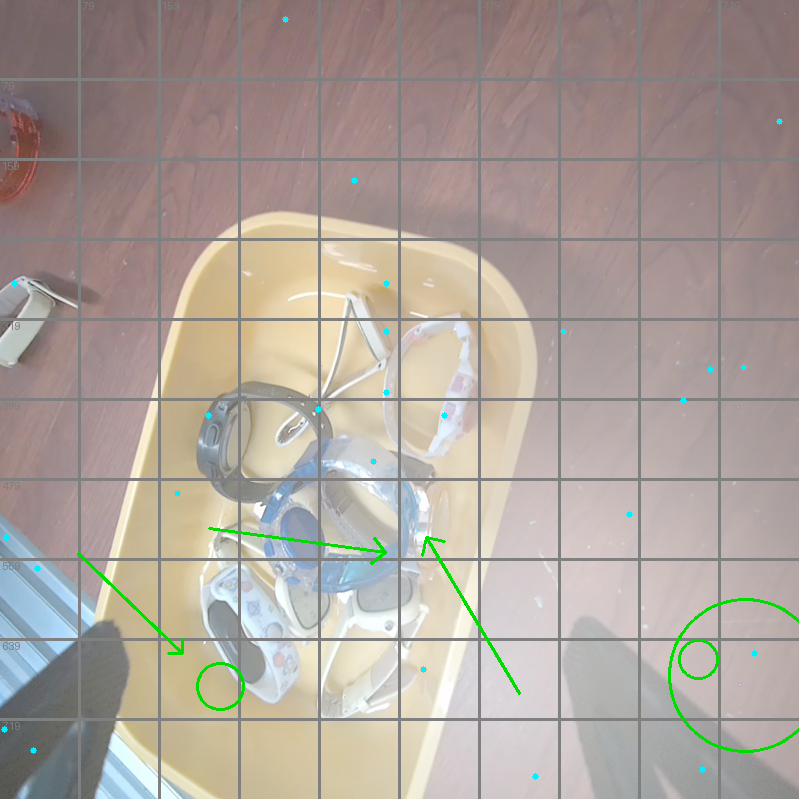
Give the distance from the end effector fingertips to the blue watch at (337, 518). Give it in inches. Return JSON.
{"result_in": 5.2}
